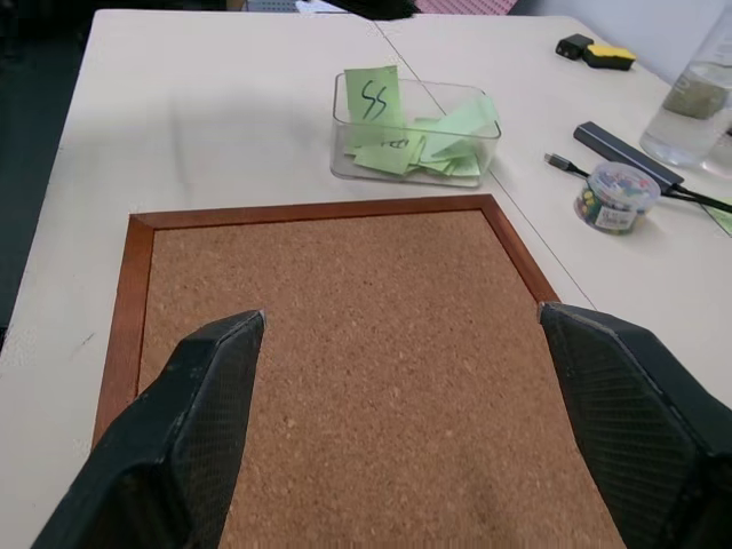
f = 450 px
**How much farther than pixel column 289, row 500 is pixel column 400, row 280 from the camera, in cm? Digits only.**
10.4

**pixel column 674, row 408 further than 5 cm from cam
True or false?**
True

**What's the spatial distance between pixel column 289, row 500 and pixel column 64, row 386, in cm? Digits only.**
13.7

